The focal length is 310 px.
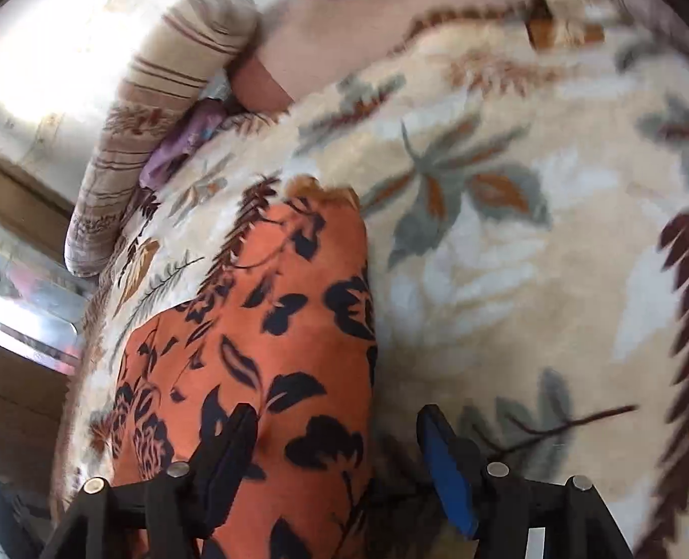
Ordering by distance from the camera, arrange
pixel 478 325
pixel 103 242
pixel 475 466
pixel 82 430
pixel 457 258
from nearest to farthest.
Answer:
pixel 475 466 → pixel 478 325 → pixel 457 258 → pixel 82 430 → pixel 103 242

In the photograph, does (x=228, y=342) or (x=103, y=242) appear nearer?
(x=228, y=342)

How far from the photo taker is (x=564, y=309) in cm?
12.0

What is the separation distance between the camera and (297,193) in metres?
0.19

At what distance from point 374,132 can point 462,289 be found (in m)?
0.20

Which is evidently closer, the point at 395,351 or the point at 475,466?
the point at 475,466

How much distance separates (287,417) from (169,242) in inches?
16.58

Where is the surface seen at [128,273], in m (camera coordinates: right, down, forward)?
(-0.418, -0.027, 0.500)

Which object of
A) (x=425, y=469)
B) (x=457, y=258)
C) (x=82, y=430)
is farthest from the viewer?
(x=82, y=430)

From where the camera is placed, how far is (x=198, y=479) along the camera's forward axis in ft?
0.21

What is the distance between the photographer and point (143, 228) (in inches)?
21.63

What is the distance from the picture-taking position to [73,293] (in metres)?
0.78

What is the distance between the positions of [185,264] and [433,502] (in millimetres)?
372

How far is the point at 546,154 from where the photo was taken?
18.0cm

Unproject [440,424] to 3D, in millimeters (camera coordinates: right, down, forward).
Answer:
(32, 46, 90)

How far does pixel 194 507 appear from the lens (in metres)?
0.06

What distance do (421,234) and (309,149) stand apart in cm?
20.9

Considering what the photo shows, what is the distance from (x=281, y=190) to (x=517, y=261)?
24.7 cm

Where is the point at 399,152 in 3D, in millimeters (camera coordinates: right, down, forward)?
(48, -112, 254)

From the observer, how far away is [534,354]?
4.62 inches

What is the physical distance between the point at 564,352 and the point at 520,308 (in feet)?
0.10

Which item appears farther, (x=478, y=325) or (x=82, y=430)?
(x=82, y=430)

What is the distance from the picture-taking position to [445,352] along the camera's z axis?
14.1cm
